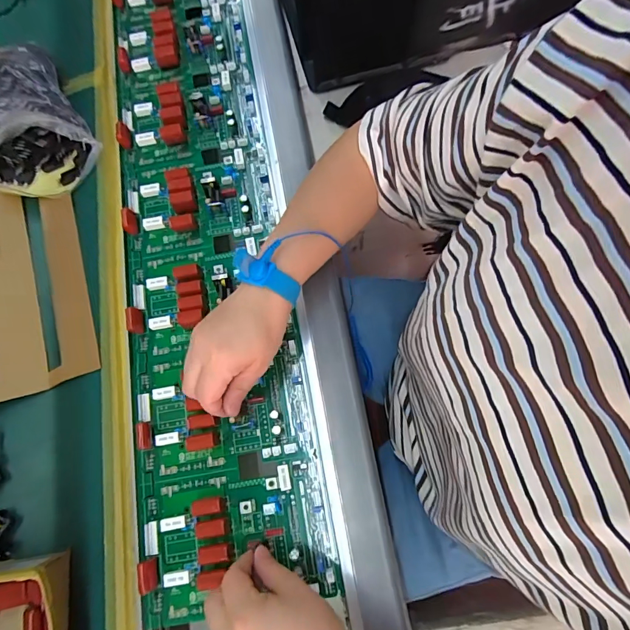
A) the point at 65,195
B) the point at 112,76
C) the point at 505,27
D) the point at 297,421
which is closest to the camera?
the point at 297,421

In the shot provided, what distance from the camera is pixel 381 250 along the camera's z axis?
0.918 metres

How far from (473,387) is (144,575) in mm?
316

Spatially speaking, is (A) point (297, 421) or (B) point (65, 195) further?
(B) point (65, 195)

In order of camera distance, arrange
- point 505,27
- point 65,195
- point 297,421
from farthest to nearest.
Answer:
point 505,27 > point 65,195 > point 297,421

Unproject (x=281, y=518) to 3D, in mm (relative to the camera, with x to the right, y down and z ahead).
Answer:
(-31, 188, 346)

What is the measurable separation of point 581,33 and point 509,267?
12.3cm

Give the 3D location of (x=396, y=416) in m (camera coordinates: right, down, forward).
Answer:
(0.097, 0.123, 0.457)

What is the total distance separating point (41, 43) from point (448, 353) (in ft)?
2.269

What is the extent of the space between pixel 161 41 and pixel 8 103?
0.196 metres

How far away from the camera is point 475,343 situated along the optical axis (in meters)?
0.261

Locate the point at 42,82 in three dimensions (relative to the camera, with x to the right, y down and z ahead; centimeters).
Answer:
(-30.7, -26.0, 45.8)

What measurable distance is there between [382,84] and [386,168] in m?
0.519

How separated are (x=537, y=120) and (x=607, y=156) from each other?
0.045 m

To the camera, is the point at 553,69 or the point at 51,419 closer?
the point at 553,69

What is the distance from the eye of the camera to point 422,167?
1.088 ft

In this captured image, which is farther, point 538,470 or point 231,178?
point 231,178

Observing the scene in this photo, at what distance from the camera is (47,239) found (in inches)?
17.37

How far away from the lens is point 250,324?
1.025 feet

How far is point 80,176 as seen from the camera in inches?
17.83

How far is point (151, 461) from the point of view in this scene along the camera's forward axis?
14.49 inches

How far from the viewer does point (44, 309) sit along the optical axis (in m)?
0.420

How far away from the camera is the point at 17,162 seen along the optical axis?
0.465 meters
